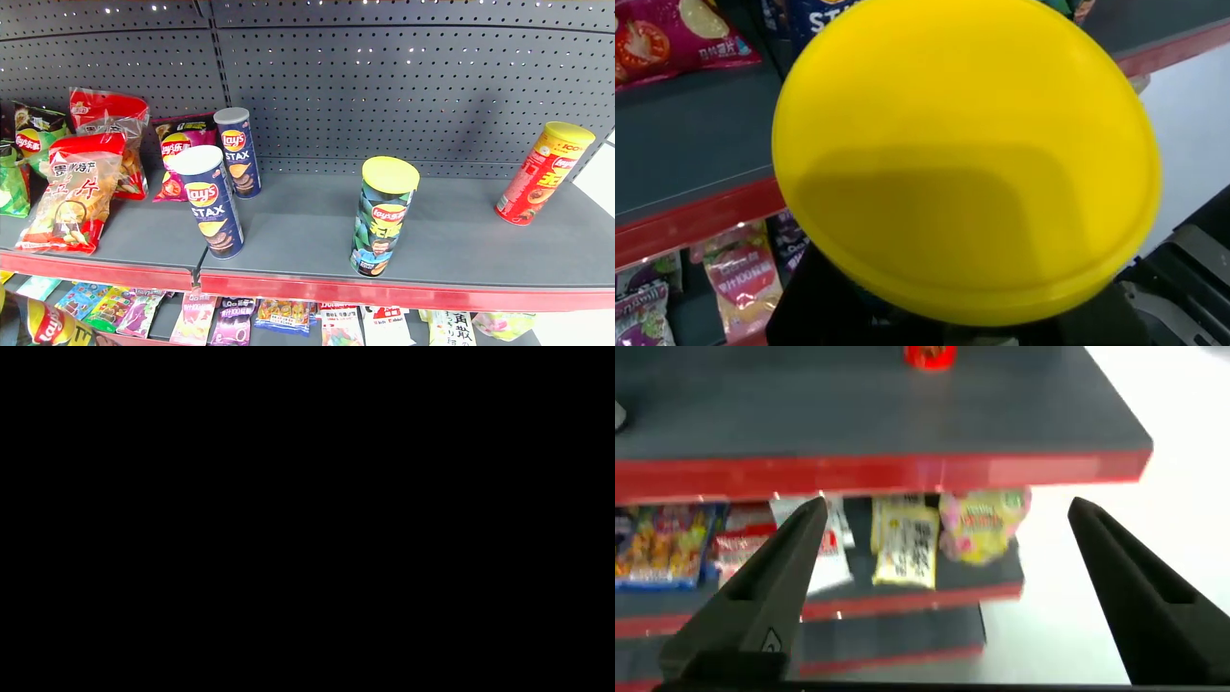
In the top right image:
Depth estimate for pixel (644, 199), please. around 0.289 meters
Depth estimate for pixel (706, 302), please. around 0.628 meters
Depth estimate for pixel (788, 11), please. around 0.281 meters
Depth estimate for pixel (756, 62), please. around 0.411 meters
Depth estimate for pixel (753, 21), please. around 0.450 meters
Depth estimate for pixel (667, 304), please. around 0.614 meters
